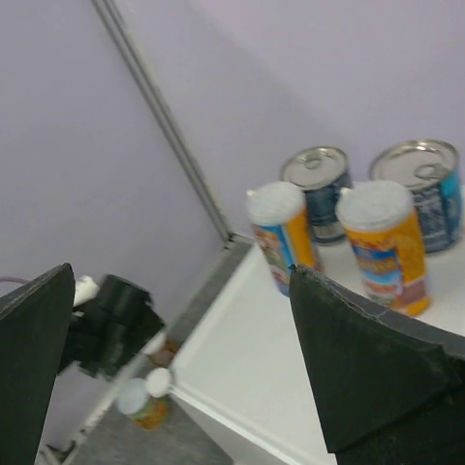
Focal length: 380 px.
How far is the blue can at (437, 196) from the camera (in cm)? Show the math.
True span: about 12.2 cm
Edges: (399, 145), (463, 231)
Span in pixels = sqrt((463 - 399)^2 + (231 - 145)^2) = 107 px
Depth = focal length * true span / span in pixels = 380 * 12.2 / 107 = 43.3 cm
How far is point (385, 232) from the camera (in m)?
0.338
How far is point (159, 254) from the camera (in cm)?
101.3
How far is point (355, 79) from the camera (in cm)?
55.9
